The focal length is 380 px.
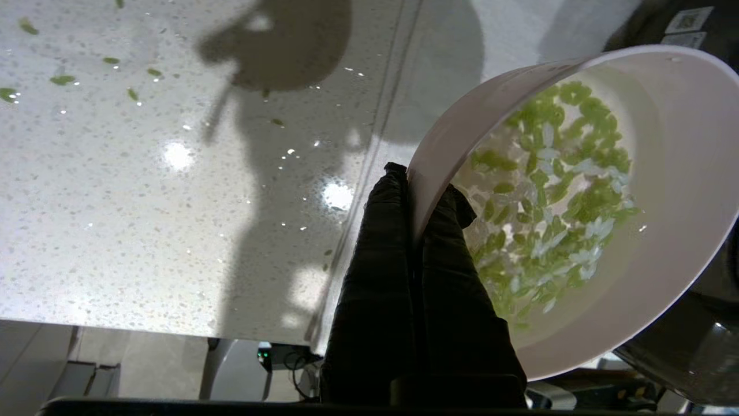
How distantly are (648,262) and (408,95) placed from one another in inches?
8.77

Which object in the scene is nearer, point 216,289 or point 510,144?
point 510,144

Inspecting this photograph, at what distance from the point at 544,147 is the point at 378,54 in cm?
19.5

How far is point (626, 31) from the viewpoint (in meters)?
0.394

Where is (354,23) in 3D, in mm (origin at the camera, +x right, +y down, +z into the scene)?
(-12, -146, 293)

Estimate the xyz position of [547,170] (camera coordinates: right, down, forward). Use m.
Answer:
(0.073, -0.018, 0.159)

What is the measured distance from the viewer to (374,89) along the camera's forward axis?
0.317 m

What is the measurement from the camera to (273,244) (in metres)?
0.327

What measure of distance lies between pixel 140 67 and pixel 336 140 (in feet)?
0.474

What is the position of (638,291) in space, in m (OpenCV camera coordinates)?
(0.122, 0.035, 0.173)

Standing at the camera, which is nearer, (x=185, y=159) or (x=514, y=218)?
(x=514, y=218)

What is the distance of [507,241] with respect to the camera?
0.170 meters

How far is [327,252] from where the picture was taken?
0.352 meters

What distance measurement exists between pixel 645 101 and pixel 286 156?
0.235 metres

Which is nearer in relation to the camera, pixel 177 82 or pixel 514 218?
pixel 514 218

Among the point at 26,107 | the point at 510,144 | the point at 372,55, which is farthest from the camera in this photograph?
the point at 372,55

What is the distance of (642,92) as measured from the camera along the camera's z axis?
0.459ft

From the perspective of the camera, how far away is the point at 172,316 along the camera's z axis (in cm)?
30.6

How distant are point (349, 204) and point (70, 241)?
0.669 ft

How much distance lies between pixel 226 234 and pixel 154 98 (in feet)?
0.364

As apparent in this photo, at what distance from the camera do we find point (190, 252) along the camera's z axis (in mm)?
298

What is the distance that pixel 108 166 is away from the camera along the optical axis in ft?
0.831

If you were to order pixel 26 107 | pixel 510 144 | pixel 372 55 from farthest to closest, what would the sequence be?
pixel 372 55, pixel 26 107, pixel 510 144
